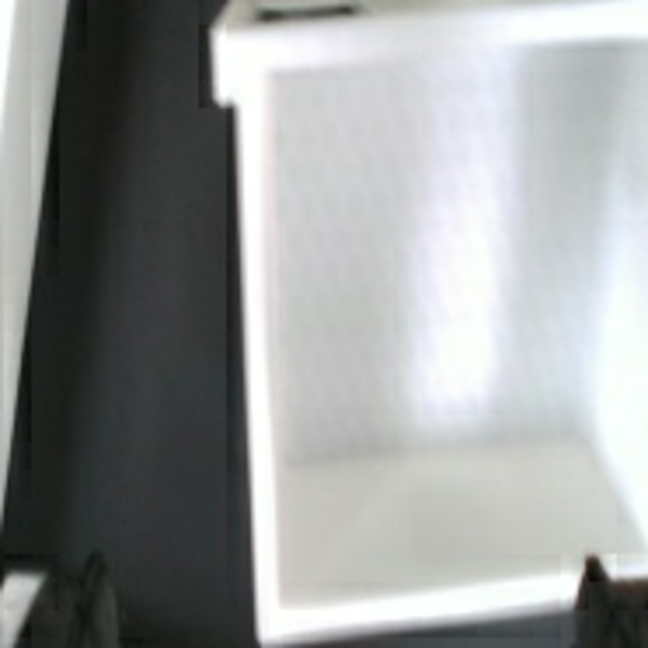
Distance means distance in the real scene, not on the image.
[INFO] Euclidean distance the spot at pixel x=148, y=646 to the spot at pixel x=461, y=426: 104 mm
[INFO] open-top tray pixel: x=444, y=273
